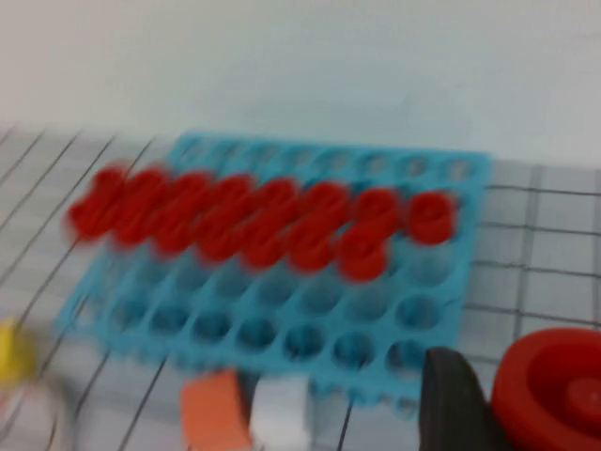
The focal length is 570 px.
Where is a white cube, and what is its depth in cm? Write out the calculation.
Location: (283, 406)
Edge pixels: (251, 413), (312, 413)
Size in pixels = 312 - 251 = 61 px
True size ≈ 3.8 cm
Depth = focal length × true size / size in pixels = 570 × 3.8 / 61 = 35.5 cm
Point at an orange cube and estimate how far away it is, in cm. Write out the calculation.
Location: (213, 418)
Edge pixels: (181, 420), (244, 409)
Size in pixels = √((244 - 181)² + (420 - 409)²) = 64 px
True size ≈ 3.9 cm
Depth = focal length × true size / size in pixels = 570 × 3.9 / 64 = 34.7 cm
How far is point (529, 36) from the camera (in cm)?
41.6
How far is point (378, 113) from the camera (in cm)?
51.0
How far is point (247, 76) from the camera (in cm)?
53.1
